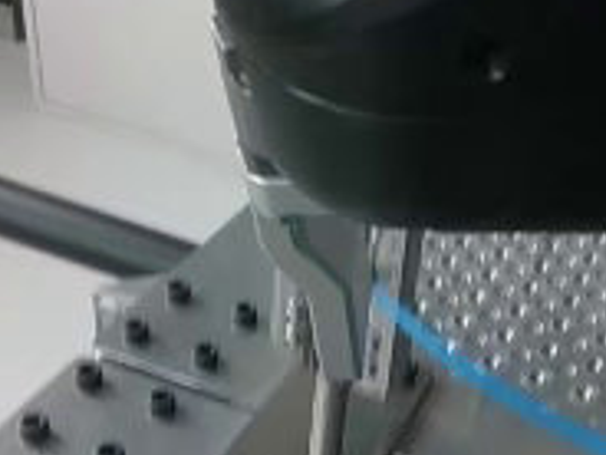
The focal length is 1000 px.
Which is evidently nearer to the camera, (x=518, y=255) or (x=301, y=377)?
(x=301, y=377)

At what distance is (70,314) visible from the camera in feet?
5.024

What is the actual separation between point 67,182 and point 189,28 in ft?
1.115

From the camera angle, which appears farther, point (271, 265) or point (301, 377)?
point (271, 265)

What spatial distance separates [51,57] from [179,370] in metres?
1.675

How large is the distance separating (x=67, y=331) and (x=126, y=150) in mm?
521

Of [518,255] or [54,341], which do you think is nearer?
[518,255]

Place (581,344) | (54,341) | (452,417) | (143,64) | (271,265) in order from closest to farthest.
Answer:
(452,417) < (581,344) < (271,265) < (54,341) < (143,64)

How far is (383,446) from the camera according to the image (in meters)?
0.357

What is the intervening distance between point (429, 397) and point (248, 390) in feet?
0.226

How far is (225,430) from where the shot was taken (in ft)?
1.197

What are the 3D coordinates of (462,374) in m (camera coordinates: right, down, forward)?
(0.063, 0.058, 0.393)

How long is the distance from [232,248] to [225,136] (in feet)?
4.671

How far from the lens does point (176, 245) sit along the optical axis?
1.670ft

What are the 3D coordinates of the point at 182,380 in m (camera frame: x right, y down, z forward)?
(-0.045, 0.058, 0.385)

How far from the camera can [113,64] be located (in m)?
1.906

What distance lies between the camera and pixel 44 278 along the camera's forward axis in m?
1.603

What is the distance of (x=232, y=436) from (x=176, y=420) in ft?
0.070

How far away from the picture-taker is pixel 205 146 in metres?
1.902

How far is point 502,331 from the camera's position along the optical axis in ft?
1.380

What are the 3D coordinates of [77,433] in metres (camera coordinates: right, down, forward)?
(-0.077, 0.072, 0.360)

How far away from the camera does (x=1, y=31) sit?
7.433 ft

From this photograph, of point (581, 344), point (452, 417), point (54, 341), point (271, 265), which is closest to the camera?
point (452, 417)
